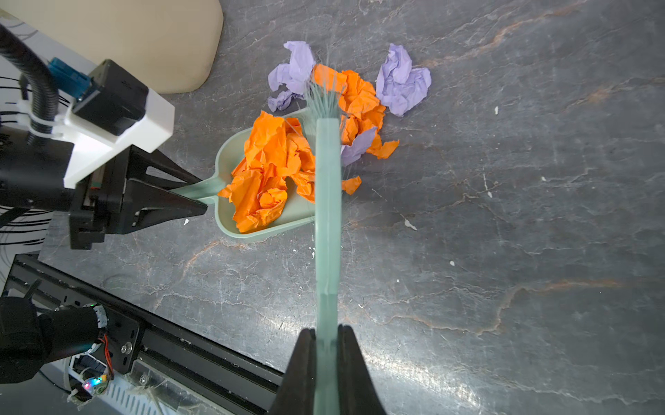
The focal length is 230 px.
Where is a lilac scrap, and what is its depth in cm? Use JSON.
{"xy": [402, 82], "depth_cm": 27.9}
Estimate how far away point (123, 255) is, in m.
0.396
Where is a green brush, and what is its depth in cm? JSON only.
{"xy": [326, 150], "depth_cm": 8.9}
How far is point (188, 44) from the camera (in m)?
0.361
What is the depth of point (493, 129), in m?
0.252
